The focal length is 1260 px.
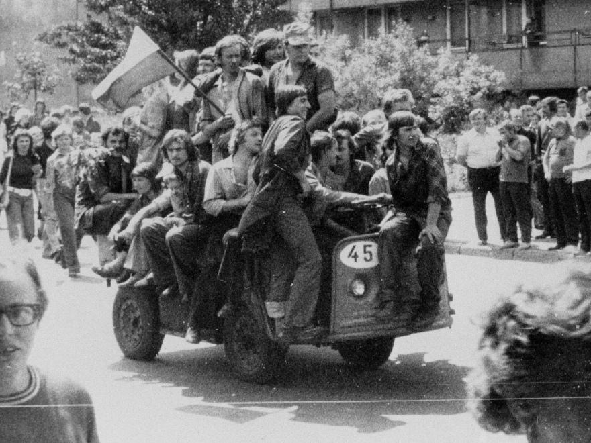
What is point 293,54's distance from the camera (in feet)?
27.9

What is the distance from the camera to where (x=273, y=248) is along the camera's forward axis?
7.60 m

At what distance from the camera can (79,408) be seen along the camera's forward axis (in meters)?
2.67

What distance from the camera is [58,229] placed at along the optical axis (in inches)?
622

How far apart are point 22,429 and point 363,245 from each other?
204 inches

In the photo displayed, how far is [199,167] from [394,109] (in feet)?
5.39

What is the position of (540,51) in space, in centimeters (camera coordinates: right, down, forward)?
(700, -485, 3613)

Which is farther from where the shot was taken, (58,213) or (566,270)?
(58,213)

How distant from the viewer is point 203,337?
8.14m

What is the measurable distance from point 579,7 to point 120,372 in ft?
99.4

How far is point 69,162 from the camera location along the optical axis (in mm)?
14371

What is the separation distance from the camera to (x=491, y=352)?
203 cm

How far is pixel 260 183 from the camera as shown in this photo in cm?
757

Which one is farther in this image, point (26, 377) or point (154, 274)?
point (154, 274)

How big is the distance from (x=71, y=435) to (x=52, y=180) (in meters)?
12.1

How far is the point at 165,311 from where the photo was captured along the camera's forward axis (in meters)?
8.58

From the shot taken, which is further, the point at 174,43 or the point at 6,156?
the point at 174,43

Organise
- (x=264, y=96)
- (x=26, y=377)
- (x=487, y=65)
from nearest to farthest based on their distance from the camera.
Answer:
1. (x=26, y=377)
2. (x=264, y=96)
3. (x=487, y=65)

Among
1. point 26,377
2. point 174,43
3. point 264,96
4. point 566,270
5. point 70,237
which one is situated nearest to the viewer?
point 566,270

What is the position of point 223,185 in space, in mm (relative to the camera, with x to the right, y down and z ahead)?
(-451, -227, 7958)

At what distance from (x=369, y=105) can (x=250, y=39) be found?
4.41 m

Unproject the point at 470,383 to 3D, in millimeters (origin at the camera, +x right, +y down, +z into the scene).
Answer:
(291, 270, 2109)

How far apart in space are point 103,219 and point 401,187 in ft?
14.2
